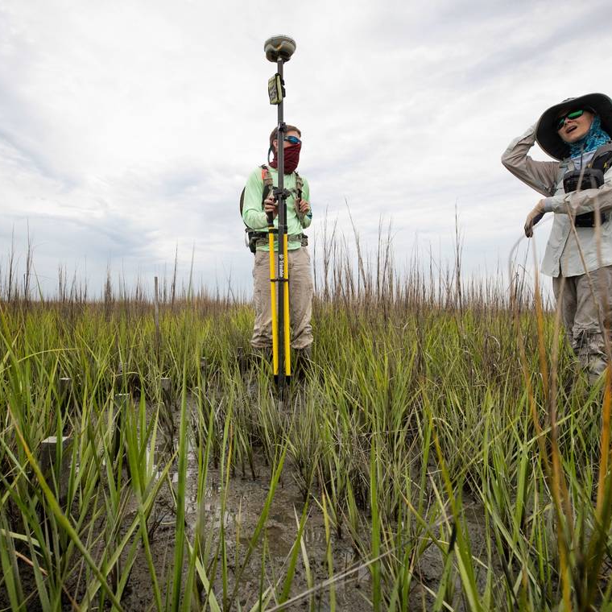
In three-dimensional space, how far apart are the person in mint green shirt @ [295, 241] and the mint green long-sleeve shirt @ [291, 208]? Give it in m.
0.20 m
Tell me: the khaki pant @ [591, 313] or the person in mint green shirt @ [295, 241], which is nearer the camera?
the khaki pant
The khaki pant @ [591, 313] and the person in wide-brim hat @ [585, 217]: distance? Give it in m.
0.46 m
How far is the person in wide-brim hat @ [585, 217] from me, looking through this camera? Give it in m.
2.35 m
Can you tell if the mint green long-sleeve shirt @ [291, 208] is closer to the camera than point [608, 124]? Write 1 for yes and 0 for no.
0
